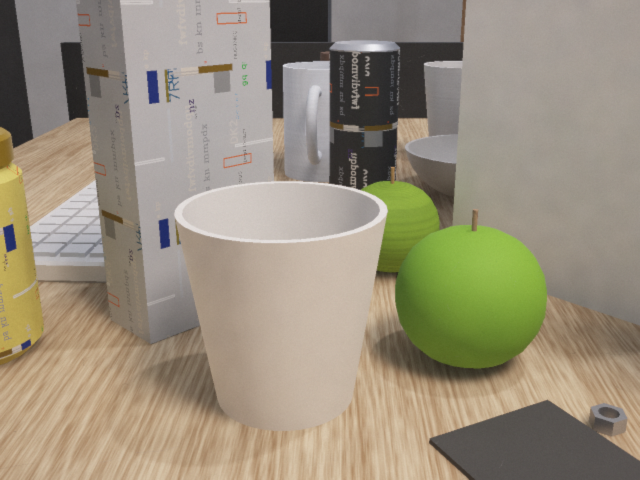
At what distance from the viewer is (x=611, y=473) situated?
10.44 inches

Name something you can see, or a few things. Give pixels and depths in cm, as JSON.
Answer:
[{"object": "nut", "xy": [608, 419], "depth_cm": 29.0}]

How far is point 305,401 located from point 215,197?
9.8cm

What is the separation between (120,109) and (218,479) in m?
0.173

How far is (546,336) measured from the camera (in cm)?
37.5

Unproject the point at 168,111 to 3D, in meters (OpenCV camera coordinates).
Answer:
(-0.072, -0.061, 0.342)

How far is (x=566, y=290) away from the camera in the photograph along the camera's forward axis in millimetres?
416

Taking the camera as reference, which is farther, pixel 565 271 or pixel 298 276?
pixel 565 271

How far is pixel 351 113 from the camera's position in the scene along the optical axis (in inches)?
20.92

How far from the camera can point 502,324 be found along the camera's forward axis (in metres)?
0.311

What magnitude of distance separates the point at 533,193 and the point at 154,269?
0.720 ft

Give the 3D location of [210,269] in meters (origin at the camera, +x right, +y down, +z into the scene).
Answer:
(-0.041, 0.011, 0.269)

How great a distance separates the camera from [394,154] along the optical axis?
0.554m

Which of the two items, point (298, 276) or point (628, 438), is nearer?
point (298, 276)

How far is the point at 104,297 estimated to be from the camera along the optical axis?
424 millimetres

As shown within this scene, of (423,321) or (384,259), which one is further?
(384,259)

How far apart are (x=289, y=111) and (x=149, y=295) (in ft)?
1.150

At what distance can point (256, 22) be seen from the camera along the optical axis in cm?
36.6
